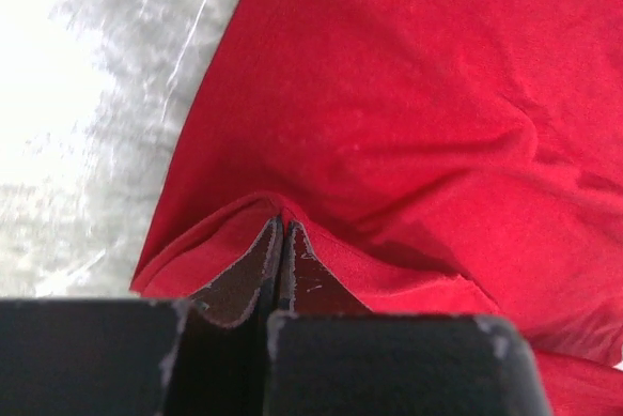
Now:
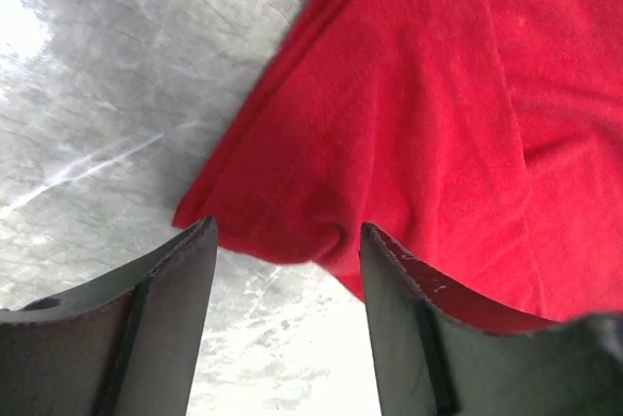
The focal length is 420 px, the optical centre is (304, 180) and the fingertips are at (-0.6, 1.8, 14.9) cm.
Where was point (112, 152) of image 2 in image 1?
[75, 269]
